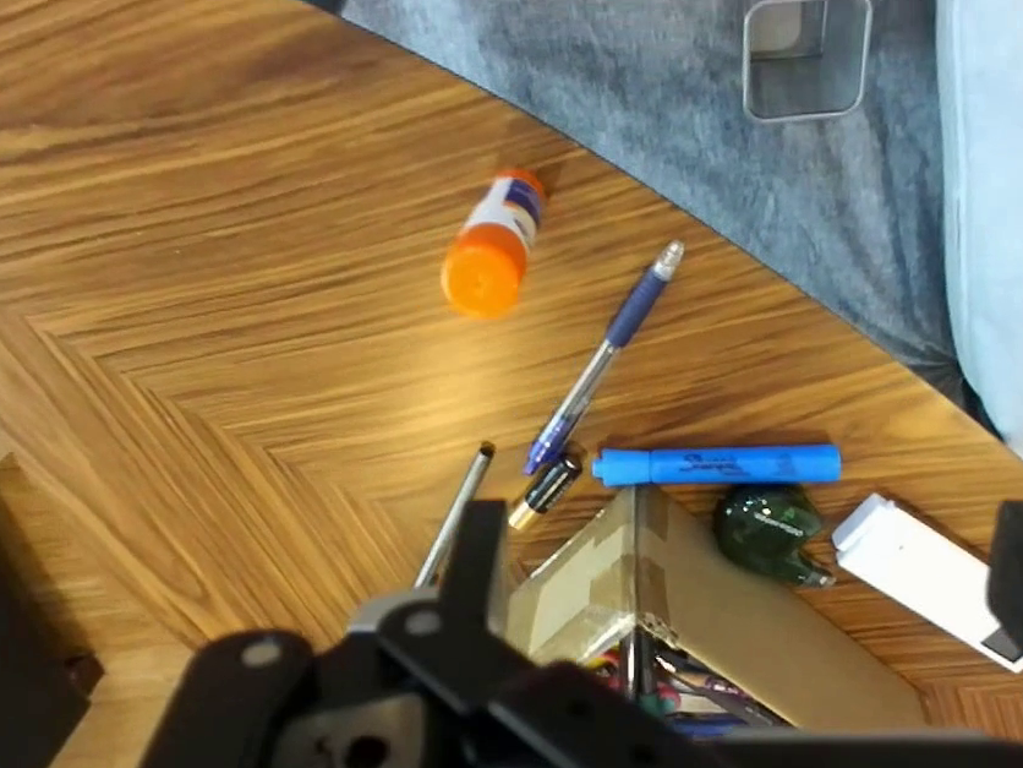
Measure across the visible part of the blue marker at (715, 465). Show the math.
Real size ≈ 12.0 cm
Edges: (592, 468), (841, 463)
Size in pixels = √((841 - 592)² + (468 - 463)²) = 249 px
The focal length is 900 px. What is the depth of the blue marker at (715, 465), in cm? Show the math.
Depth = focal length × real size / size in pixels = 900 × 12.0 / 249 = 43.4 cm
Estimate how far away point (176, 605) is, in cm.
52.0
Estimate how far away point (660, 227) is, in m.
0.391
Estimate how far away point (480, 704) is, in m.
0.094
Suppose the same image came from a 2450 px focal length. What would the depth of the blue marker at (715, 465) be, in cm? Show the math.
Depth = focal length × real size / size in pixels = 2450 × 12.0 / 249 = 118.1 cm
